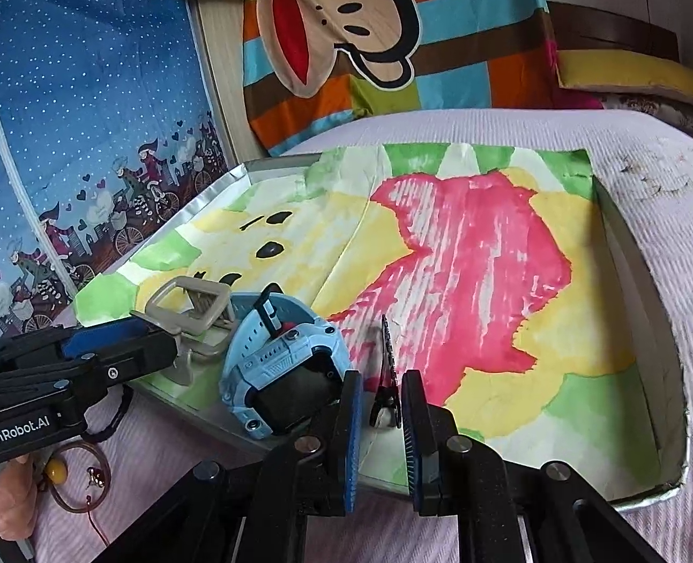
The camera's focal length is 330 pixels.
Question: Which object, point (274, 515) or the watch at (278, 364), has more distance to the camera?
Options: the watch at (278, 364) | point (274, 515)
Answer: the watch at (278, 364)

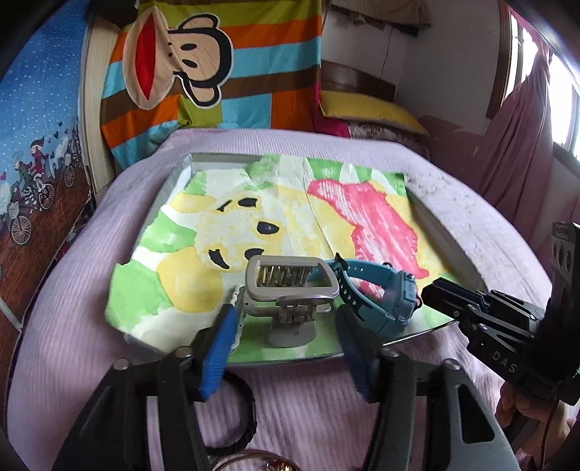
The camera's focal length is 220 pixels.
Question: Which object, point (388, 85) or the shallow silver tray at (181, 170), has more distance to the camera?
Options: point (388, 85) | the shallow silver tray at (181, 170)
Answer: point (388, 85)

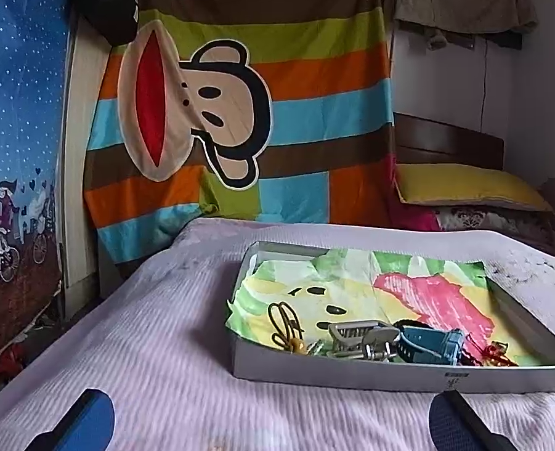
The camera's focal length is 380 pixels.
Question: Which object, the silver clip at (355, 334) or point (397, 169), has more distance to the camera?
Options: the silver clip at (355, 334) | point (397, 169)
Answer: point (397, 169)

